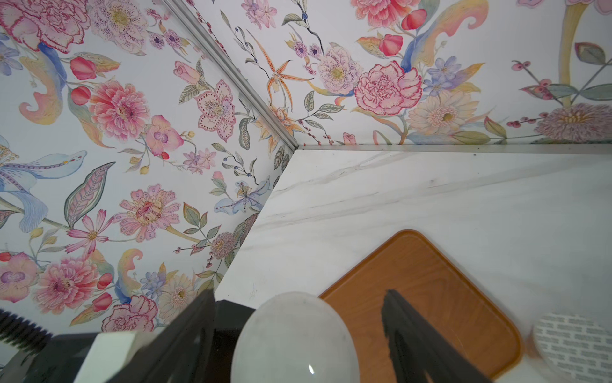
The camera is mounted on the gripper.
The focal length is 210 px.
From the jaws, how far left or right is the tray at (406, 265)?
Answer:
For the tray at (406, 265): 20.3 centimeters right.
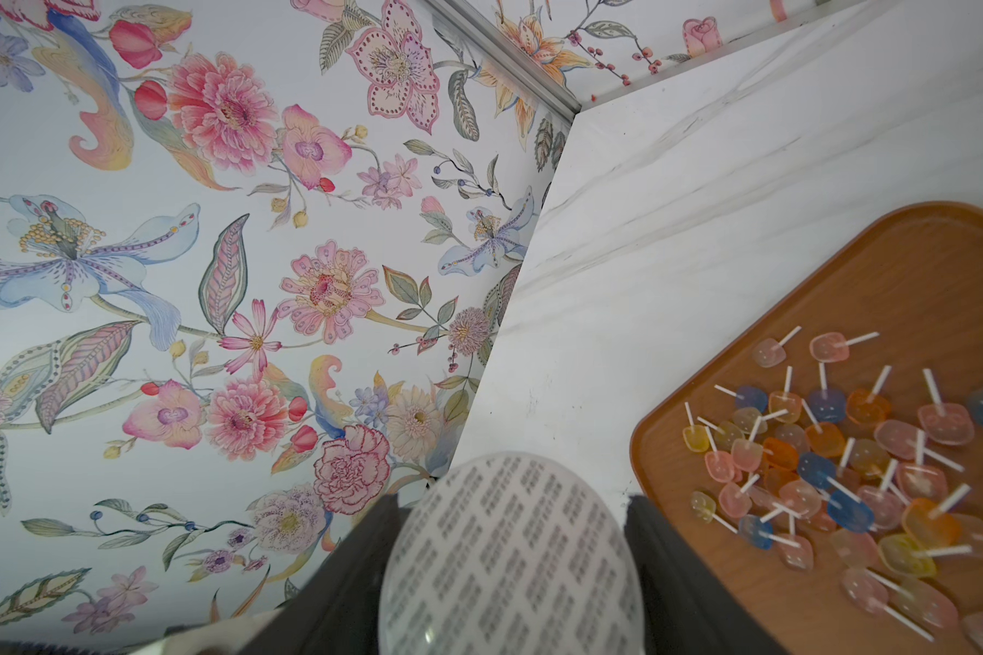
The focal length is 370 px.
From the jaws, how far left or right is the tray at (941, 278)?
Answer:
For the tray at (941, 278): 28.2 centimeters right.
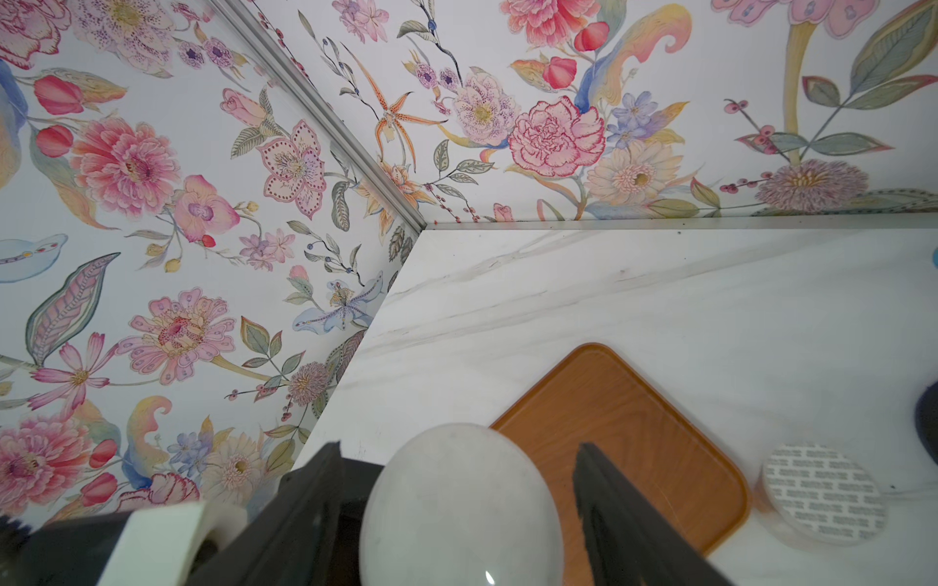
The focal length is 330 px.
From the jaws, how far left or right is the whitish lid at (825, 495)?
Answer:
For the whitish lid at (825, 495): 23.4 centimeters right.
